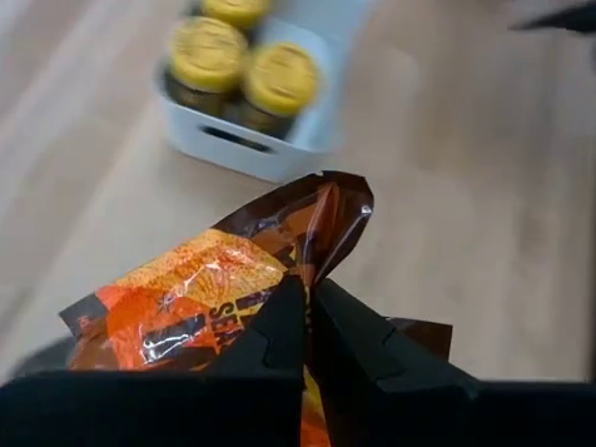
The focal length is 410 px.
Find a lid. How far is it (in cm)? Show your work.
Location: (209, 45)
Edge pixels: (171, 45), (242, 63)
Size in pixels = √((242 − 171)² + (63 − 45)²) = 73 px
Real size ≈ 4.6 cm
Depth = focal length × real size / size in pixels = 410 × 4.6 / 73 = 25.8 cm
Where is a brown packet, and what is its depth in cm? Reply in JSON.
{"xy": [159, 321], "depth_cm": 11.3}
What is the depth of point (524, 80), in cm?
46.9
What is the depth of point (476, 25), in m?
0.478
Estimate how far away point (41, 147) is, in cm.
32.8
